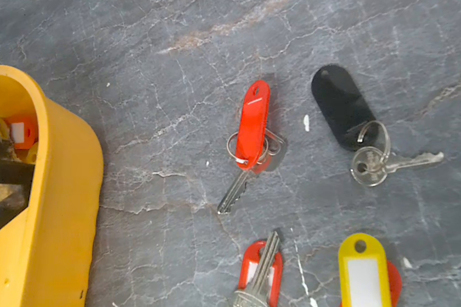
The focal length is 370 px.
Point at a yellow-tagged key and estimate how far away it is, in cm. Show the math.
Location: (363, 256)
Opposite edges: (342, 294), (389, 290)
Span in the image = sqrt((389 - 342)^2 + (294 - 290)^2) = 47 px
Actual span: about 2.1 cm
Depth = focal length * actual span / span in the image = 370 * 2.1 / 47 = 16.5 cm
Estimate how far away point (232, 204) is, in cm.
21.3
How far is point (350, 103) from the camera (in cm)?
19.7
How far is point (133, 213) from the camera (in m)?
0.236
